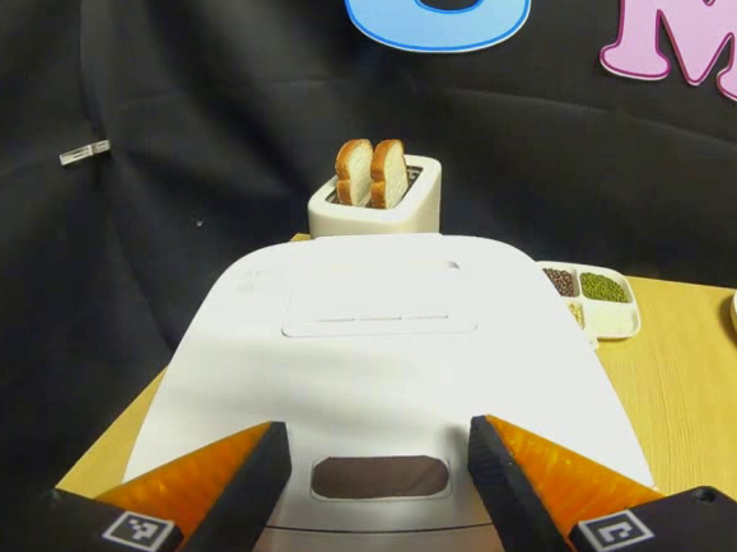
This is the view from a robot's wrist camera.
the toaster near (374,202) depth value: 0.44 m
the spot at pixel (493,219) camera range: 0.63 m
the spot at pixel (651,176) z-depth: 0.50 m
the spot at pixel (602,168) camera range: 0.53 m
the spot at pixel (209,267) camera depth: 0.82 m
